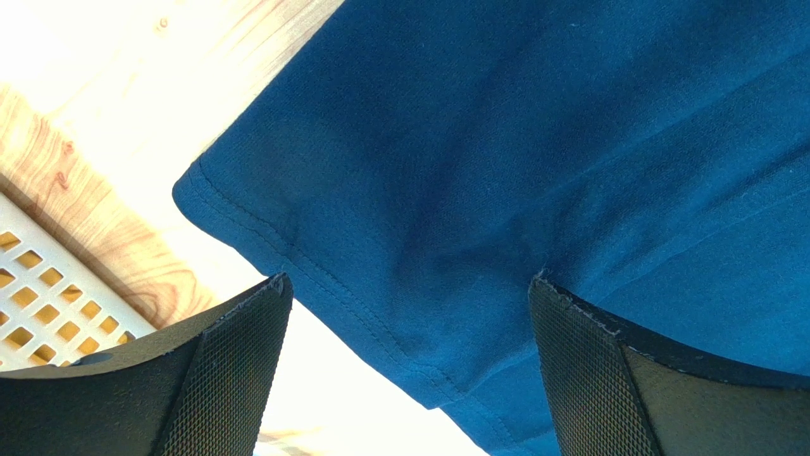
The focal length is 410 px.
So is the navy cloth @ (485,141) closer to the fingertips, or the white perforated basket @ (66,317)?
navy cloth
